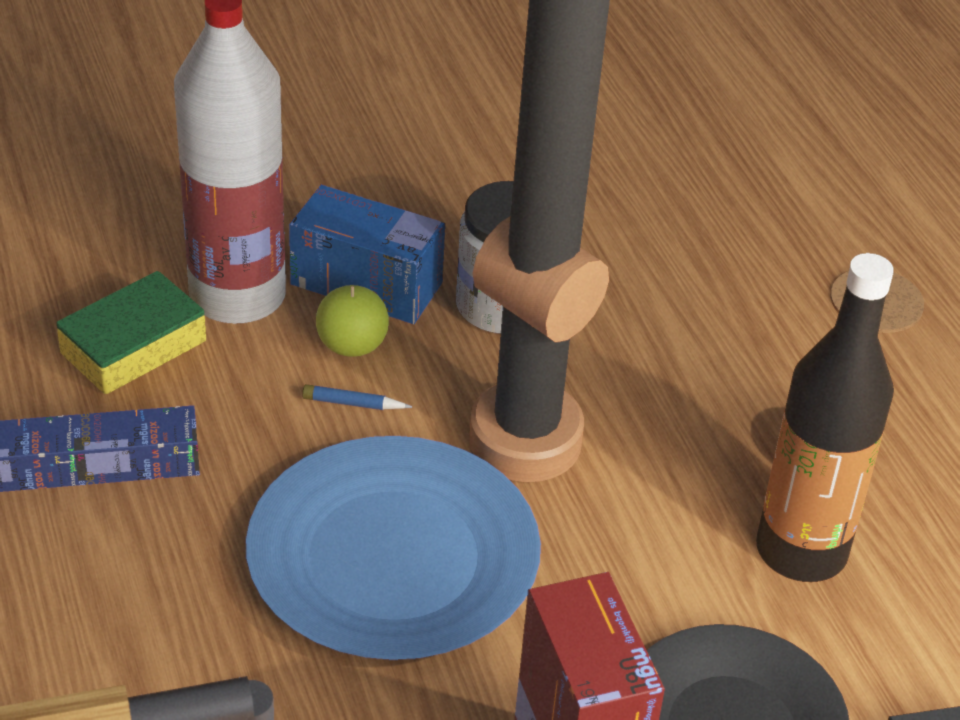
1. The marker at (350, 398) is it farther from camera than the spot at pixel (516, 2)? (yes/no)
No
2. The spot at pixel (585, 242) is it farther from camera than the spot at pixel (466, 478)? (yes/no)
Yes
3. How much distance separates the camera from the sponge at (131, 331) (feet)? Roughly is fine.
Approx. 6ft
4. What's the camera's distance to the box at (367, 250) (feet)? Roughly is fine.
Approx. 6ft
